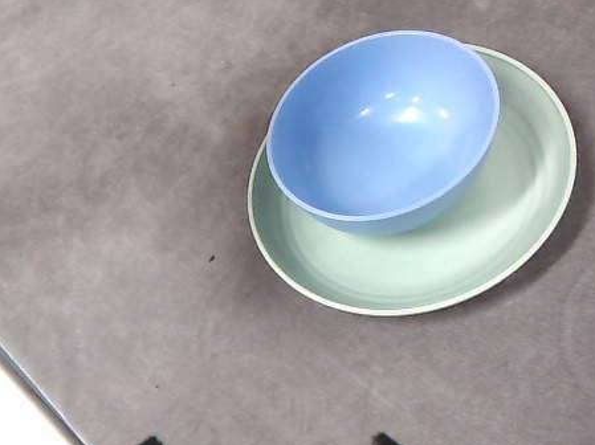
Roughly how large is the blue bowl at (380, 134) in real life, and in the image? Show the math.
Actual size: about 13.5 cm
Edges: (328, 222), (436, 33)
Apparent size = sqrt((436 - 328)^2 + (222 - 33)^2) = 218 px
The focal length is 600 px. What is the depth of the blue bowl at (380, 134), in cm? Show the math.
Depth = focal length * actual size / apparent size = 600 * 13.5 / 218 = 37.2 cm
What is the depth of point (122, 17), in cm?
56.8
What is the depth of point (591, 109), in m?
0.373
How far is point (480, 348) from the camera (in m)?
0.339
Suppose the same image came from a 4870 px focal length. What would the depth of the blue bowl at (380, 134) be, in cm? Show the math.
Depth = focal length * actual size / apparent size = 4870 * 13.5 / 218 = 301.6 cm
